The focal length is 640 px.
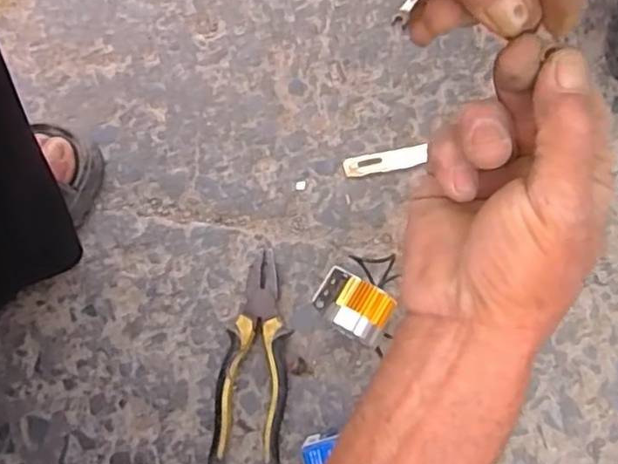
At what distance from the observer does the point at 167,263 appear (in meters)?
0.603

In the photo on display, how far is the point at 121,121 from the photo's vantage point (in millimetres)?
639

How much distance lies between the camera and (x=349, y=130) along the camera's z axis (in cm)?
62.2

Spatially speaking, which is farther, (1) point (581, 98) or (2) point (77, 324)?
(2) point (77, 324)

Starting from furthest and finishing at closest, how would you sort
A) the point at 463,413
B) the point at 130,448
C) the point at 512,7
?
the point at 130,448, the point at 463,413, the point at 512,7

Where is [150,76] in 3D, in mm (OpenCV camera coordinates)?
(-157, -154, 648)

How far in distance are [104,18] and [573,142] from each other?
56.6cm

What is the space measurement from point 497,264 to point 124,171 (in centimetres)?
46.9

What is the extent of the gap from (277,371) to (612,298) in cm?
31.2

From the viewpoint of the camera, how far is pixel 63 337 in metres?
0.594

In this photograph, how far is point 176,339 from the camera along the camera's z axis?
58.5 centimetres

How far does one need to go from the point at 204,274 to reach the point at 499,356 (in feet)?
1.289

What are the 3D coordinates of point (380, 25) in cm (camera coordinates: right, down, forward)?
(7.2, -20.8, 64.7)

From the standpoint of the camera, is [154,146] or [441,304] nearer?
[441,304]

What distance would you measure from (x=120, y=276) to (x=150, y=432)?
145 millimetres

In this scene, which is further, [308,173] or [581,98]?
[308,173]

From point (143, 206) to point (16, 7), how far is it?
25.5 centimetres

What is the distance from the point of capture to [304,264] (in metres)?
0.594

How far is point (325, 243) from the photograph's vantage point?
598mm

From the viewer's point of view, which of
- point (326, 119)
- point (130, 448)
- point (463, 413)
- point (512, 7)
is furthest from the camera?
point (326, 119)

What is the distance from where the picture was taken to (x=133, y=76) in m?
0.651

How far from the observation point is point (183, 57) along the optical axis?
651 mm

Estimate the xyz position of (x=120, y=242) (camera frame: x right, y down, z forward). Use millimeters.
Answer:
(-177, 10, 611)
